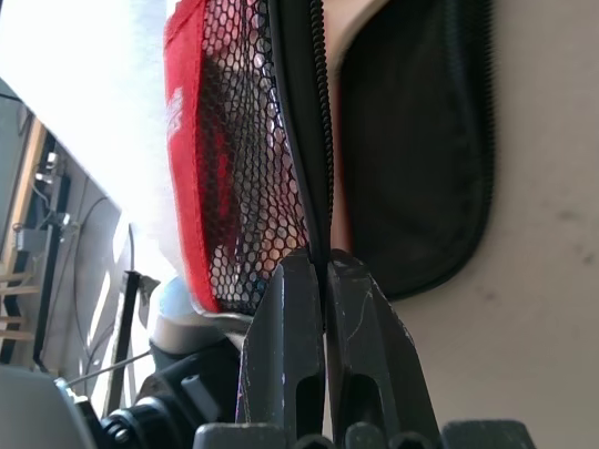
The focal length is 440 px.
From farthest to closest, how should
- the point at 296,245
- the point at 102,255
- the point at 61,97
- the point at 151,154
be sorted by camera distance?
the point at 102,255, the point at 61,97, the point at 151,154, the point at 296,245

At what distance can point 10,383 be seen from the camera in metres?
0.236

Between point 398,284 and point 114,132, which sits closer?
point 398,284

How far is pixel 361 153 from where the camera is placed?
0.583 feet

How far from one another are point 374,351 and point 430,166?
0.293 feet

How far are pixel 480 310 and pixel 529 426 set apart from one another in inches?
1.42

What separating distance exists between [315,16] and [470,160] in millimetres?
71

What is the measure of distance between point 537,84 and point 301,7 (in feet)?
0.273

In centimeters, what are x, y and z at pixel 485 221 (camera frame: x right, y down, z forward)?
(6.1, -0.1, 14.5)

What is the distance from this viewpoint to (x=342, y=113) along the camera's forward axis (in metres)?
0.186

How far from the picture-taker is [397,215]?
16.3 cm

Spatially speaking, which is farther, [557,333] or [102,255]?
[102,255]

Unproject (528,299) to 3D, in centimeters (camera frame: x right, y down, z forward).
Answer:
(7.0, 2.3, 13.5)

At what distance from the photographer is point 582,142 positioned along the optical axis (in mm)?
132

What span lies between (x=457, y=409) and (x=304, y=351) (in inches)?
3.36

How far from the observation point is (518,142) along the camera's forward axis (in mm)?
144

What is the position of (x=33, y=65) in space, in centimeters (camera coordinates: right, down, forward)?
(-32.7, -19.6, 52.5)

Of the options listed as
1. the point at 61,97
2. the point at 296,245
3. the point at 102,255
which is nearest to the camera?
the point at 296,245

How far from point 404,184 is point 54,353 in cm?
267.4

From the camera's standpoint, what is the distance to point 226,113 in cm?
13.6

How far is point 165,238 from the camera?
0.263 metres

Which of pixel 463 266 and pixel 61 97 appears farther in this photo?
pixel 61 97

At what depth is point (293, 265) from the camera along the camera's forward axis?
0.362 feet
